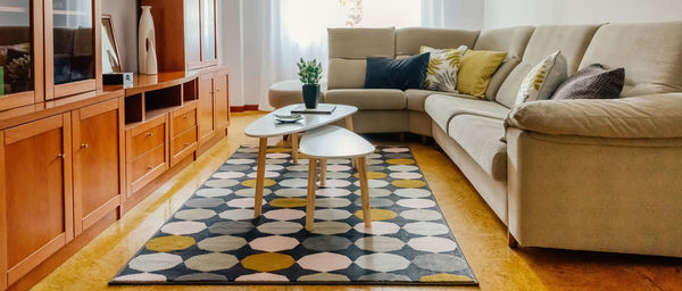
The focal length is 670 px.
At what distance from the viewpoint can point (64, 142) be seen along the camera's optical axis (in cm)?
228

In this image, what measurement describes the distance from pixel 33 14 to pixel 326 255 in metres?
1.28

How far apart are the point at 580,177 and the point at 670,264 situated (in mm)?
456

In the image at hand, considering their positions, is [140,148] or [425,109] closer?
[140,148]

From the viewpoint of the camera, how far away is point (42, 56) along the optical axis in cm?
225

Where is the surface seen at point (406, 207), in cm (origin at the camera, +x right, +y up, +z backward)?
(31, -29, -314)

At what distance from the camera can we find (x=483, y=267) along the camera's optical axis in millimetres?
2326

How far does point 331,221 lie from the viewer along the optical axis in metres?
2.88

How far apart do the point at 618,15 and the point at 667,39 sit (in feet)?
4.18

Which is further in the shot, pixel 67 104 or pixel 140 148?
pixel 140 148

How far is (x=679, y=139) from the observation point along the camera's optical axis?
7.30 feet

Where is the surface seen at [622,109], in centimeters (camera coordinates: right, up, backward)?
(94, 12, -225)

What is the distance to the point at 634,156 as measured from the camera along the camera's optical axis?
7.39 feet

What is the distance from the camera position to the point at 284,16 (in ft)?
22.7

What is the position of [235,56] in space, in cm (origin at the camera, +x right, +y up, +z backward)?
(-108, 92, -691)

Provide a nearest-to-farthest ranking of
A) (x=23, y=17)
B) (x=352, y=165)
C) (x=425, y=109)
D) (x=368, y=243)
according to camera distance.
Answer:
(x=23, y=17)
(x=368, y=243)
(x=352, y=165)
(x=425, y=109)

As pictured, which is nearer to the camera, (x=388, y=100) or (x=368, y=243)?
(x=368, y=243)

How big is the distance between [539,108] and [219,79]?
3.25m

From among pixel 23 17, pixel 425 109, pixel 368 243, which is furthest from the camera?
pixel 425 109

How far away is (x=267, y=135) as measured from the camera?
9.29ft

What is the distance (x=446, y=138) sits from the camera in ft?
13.6

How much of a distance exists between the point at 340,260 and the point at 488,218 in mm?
882

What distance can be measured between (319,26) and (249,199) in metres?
3.96
